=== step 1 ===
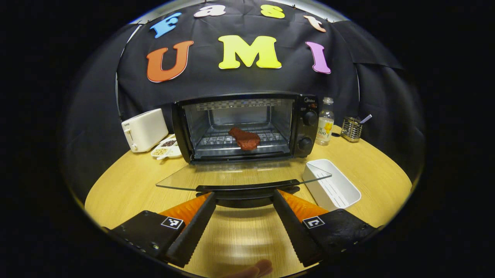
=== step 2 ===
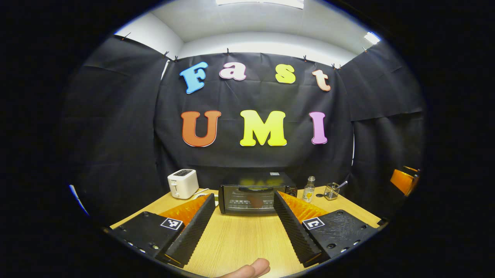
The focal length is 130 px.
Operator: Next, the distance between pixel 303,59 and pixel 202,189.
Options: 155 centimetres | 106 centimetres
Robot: 155 centimetres
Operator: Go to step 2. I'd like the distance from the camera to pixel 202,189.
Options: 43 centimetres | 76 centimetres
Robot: 76 centimetres
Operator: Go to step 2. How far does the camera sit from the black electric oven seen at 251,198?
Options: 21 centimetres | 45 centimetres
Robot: 45 centimetres
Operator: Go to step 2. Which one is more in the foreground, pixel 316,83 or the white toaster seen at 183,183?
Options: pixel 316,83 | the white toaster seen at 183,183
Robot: the white toaster seen at 183,183
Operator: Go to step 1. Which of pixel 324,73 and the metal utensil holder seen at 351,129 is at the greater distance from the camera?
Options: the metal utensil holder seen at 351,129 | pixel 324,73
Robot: pixel 324,73
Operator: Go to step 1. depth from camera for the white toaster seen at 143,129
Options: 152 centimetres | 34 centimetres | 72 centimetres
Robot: 34 centimetres
